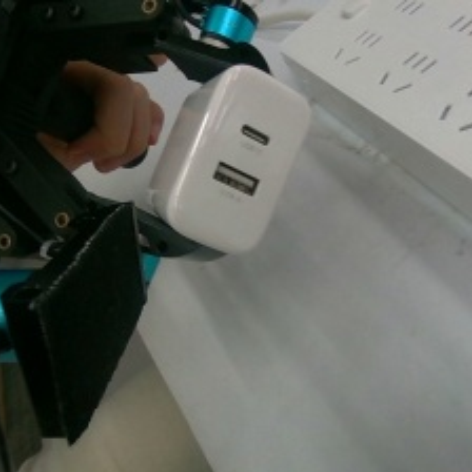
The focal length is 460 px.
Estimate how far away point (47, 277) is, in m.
0.074
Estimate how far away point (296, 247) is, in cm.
21.3
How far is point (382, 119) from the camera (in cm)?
18.8
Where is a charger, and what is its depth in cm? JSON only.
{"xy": [243, 121], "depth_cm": 11.8}
